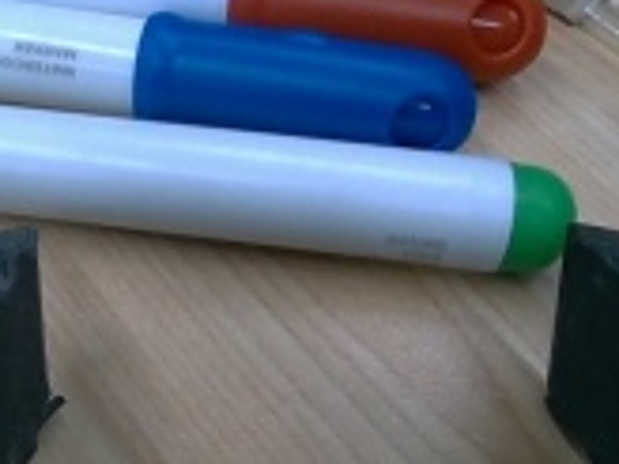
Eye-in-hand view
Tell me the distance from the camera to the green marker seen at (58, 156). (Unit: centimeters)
10.7 cm
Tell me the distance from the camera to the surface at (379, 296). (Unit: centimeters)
11.4 cm
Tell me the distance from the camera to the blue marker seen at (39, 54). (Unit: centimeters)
11.3 cm
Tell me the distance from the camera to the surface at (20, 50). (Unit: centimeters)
11.4 cm
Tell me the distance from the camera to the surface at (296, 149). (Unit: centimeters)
11.0 cm
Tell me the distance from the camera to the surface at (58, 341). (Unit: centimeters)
10.6 cm
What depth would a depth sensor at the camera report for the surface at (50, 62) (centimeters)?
11.3 cm
